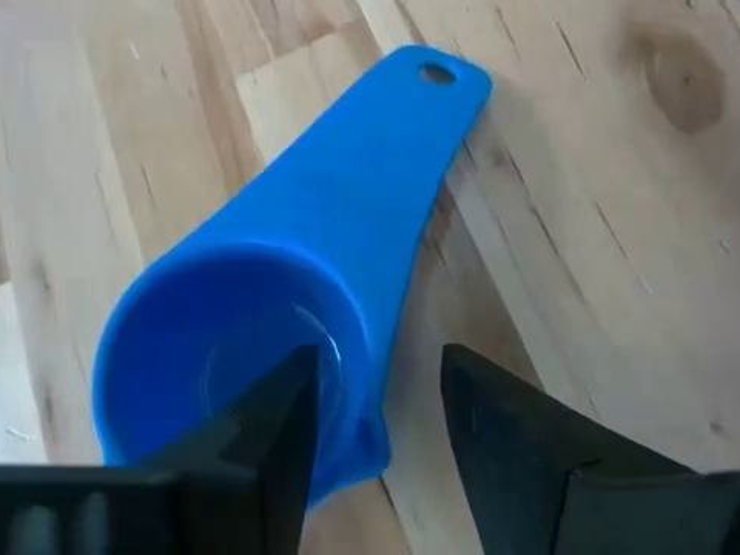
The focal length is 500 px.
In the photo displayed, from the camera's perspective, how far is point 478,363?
0.097 meters

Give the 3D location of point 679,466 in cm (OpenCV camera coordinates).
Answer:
(3.8, 2.3, 6.2)

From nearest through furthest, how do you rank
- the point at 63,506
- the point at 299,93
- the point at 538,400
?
the point at 63,506
the point at 538,400
the point at 299,93

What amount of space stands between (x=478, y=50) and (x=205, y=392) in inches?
4.68

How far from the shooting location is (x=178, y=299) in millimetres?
112

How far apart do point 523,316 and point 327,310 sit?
0.049m

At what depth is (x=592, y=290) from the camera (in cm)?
12.5

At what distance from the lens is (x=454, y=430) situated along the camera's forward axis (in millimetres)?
97

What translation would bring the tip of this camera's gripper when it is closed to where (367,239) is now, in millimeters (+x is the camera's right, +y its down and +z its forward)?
(-4, -28, -1)

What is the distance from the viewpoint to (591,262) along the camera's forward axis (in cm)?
12.7

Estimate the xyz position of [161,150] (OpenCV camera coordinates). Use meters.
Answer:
(-0.065, -0.039, 0.151)

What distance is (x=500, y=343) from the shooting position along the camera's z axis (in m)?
0.126

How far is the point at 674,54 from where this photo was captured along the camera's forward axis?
0.136m

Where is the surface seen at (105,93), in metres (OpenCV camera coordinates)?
(-0.087, -0.061, 0.159)

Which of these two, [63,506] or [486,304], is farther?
[486,304]

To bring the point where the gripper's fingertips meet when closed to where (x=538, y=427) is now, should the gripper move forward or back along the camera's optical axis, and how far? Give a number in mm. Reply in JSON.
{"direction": "back", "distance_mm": 40}

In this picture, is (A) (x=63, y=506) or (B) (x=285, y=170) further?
(B) (x=285, y=170)

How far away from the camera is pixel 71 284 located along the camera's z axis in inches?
5.73

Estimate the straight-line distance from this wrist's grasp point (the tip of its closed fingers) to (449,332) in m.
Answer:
0.025

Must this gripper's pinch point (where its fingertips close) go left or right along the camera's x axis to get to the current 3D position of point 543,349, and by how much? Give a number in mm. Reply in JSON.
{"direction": "right", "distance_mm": 38}

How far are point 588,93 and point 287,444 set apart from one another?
0.121 meters

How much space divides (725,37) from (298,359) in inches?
5.42

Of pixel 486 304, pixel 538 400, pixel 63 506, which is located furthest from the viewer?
pixel 486 304

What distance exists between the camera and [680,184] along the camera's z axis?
0.128m

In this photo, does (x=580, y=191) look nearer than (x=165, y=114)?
Yes

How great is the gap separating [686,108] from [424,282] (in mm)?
81

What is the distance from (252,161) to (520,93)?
7.8 cm
